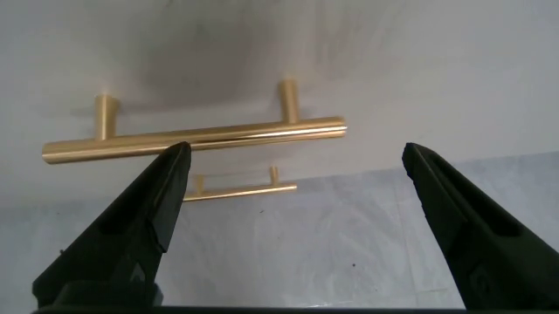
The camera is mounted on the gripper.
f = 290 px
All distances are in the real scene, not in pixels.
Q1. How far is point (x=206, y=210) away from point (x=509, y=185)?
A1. roughly 0.678 meters

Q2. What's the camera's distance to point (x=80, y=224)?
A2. roughly 0.550 meters

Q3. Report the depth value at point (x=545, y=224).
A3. roughly 0.614 meters

